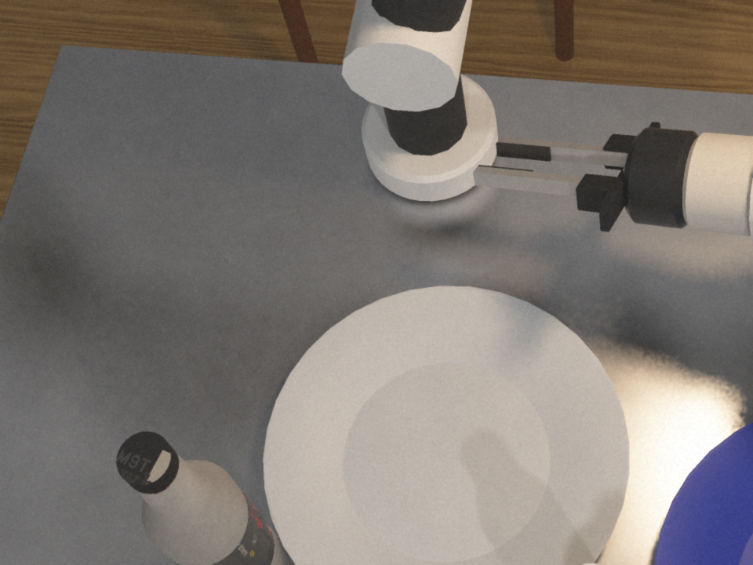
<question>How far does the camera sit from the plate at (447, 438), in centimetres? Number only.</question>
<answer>90.6</answer>
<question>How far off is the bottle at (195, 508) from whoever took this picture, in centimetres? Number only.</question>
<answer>73.1</answer>
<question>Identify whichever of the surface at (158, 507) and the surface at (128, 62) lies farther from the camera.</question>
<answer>surface at (128, 62)</answer>
